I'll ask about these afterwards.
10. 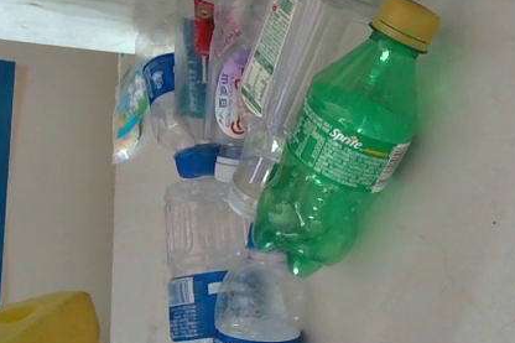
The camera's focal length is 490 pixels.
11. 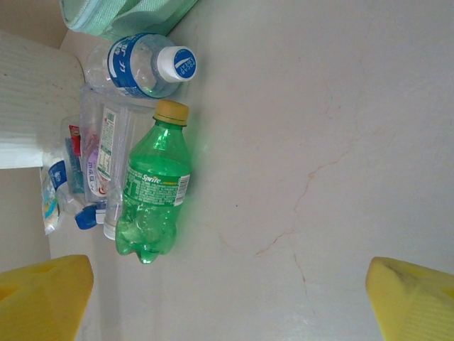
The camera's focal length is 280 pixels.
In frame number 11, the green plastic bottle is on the left.
